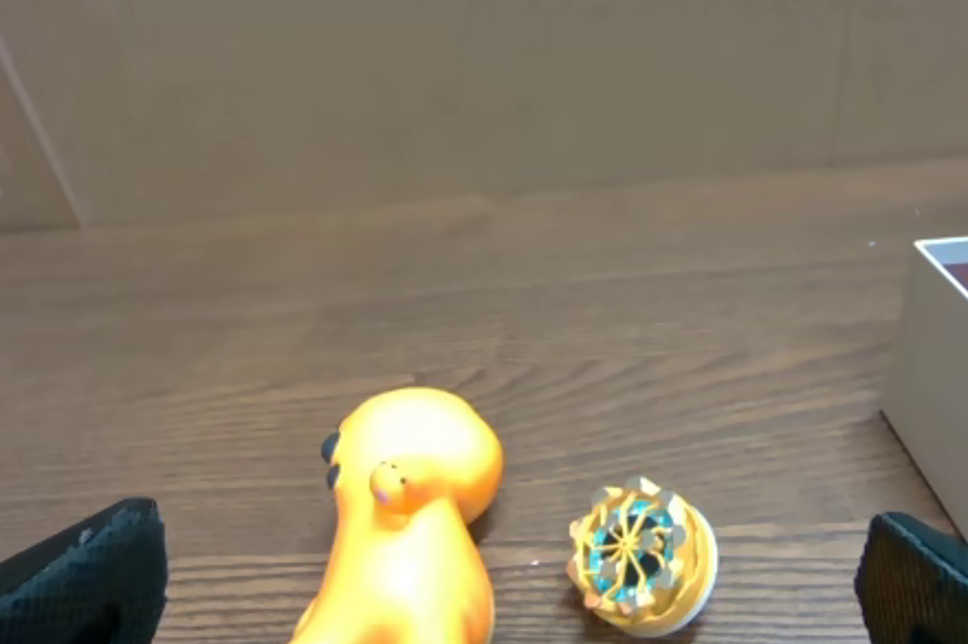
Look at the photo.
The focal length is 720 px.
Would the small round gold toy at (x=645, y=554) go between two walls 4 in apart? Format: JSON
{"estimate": true}
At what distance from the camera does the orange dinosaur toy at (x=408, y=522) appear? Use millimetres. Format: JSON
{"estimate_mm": 229}
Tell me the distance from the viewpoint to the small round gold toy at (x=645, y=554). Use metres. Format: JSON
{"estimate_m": 0.248}
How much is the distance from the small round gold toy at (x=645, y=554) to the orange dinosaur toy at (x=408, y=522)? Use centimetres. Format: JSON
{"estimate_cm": 8.4}
